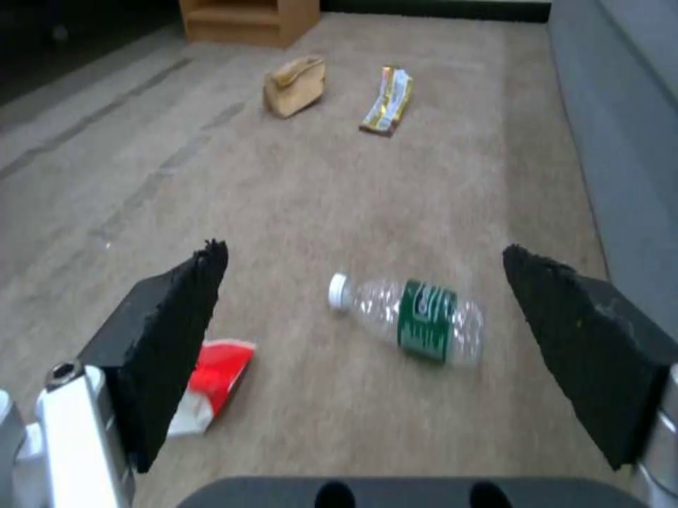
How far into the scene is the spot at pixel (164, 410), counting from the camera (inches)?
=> 3.3 in
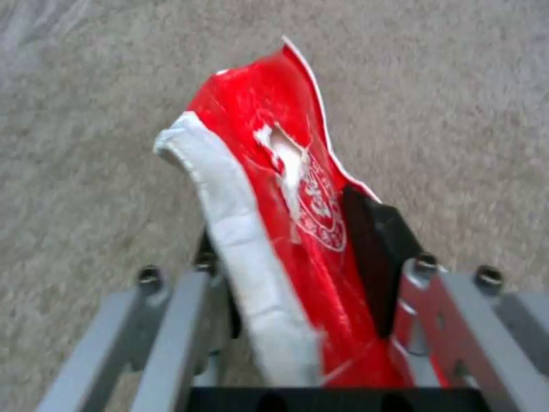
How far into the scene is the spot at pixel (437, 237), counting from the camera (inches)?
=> 5.6 in
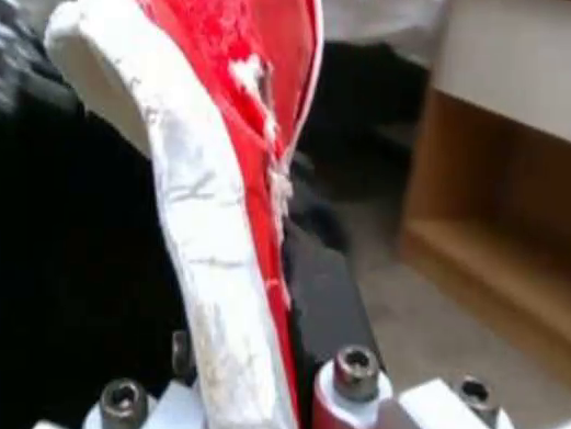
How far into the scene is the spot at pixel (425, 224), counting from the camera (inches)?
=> 46.0 in
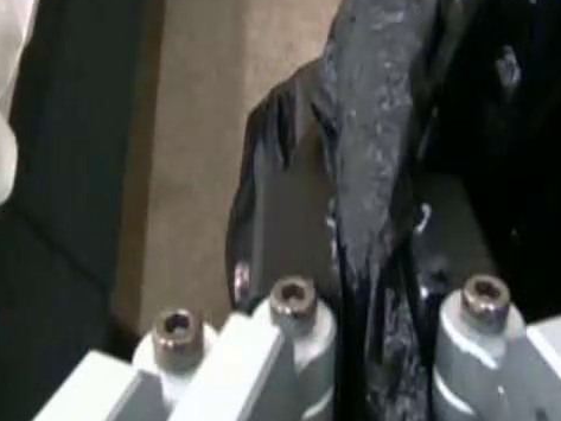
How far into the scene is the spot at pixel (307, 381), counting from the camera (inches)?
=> 3.5 in
